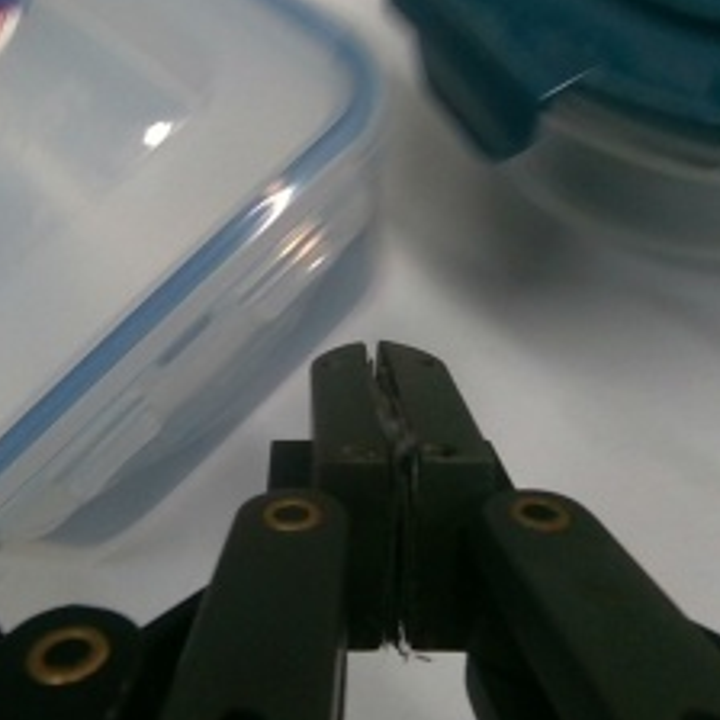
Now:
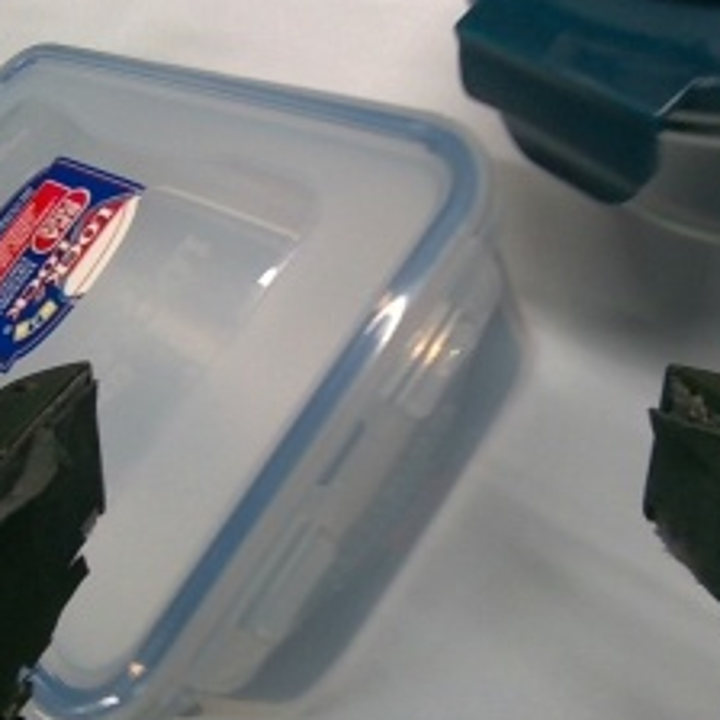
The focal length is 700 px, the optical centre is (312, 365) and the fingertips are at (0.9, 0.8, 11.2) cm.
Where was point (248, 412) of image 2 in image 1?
[105, 273]
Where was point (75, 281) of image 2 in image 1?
out of view
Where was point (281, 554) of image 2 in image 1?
[109, 421]
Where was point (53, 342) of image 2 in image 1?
out of view
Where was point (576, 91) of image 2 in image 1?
[477, 47]
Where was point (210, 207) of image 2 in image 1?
[104, 45]
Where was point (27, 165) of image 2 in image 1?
out of view
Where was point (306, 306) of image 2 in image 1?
[187, 180]
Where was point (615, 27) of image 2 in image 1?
out of view
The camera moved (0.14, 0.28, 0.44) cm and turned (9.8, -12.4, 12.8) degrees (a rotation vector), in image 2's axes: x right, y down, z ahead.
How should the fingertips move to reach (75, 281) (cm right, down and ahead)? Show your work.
In image 1: out of view, so can't triangulate
Depth ~ 15.3 cm
Right of the camera = (x - centre x) * depth / focal length = (75 - 312) * 15.3 / 700 = -5.2 cm
Down from the camera = (y - centre y) * depth / focal length = (281 - 365) * 15.3 / 700 = -1.8 cm
From the fingertips = (right, down, depth) - fingertips = (-5.2, -1.8, 15.3) - (0.9, 0.8, 11.2) = (-6.1, -2.6, 4.1) cm
Would closing now pinch that exact spot? no
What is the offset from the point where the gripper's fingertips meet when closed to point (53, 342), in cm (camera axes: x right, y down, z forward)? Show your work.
In image 1: out of view, so can't triangulate
Depth ~ 14.8 cm
Right of the camera = (x - centre x) * depth / focal length = (53 - 312) * 14.8 / 700 = -5.5 cm
Down from the camera = (y - centre y) * depth / focal length = (342 - 365) * 14.8 / 700 = -0.5 cm
From the fingertips = (right, down, depth) - fingertips = (-5.5, -0.5, 14.8) - (0.9, 0.8, 11.2) = (-6.4, -1.3, 3.6) cm
Would closing now pinch that exact spot? no
